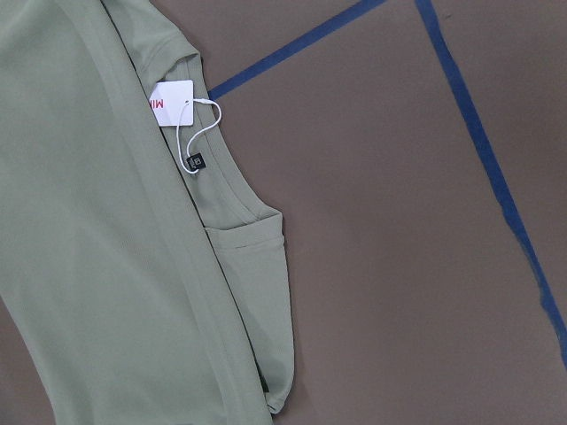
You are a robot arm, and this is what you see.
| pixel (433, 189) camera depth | 12.3 in |
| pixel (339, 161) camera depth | 13.2 in |
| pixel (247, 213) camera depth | 14.3 in |
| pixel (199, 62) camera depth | 14.4 in |
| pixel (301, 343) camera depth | 14.2 in |
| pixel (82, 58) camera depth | 16.2 in |
